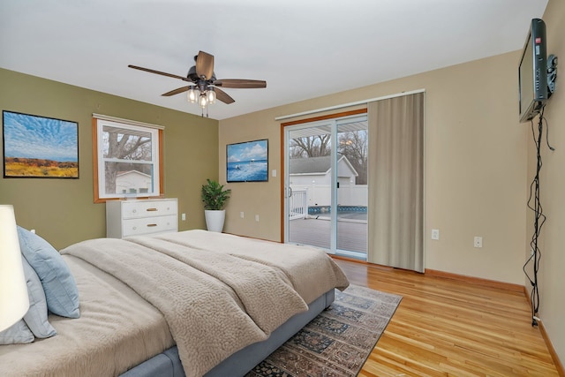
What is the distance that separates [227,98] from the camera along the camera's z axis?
289cm

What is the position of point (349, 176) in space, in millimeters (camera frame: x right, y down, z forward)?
(972, -180, 3838)

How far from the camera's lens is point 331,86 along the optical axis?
3.64m

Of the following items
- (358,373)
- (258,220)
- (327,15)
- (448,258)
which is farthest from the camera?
(258,220)

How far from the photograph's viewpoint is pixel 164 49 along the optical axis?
258 cm

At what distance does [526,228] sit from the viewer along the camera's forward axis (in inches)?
99.8

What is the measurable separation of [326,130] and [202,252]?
9.32 feet

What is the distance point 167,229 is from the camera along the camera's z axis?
165 inches

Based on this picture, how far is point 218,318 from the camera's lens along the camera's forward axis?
1209mm

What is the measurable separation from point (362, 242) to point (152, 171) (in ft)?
12.0

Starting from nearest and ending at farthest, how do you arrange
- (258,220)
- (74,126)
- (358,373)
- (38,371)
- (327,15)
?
(38,371) < (358,373) < (327,15) < (74,126) < (258,220)

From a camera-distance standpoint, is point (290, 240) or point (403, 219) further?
point (290, 240)

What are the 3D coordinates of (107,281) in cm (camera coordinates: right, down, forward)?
(-96, 51, 144)

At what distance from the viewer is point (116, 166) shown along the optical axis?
13.3 feet

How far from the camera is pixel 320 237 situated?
4520mm

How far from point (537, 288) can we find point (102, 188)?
511 centimetres

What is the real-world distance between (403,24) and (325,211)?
265 centimetres

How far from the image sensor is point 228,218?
5.38m

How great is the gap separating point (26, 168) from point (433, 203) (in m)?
4.91

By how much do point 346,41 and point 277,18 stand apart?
2.43 feet

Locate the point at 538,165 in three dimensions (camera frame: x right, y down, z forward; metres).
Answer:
(1.97, -0.18, 2.03)

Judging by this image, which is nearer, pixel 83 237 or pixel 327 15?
pixel 327 15

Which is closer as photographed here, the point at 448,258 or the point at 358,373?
the point at 358,373
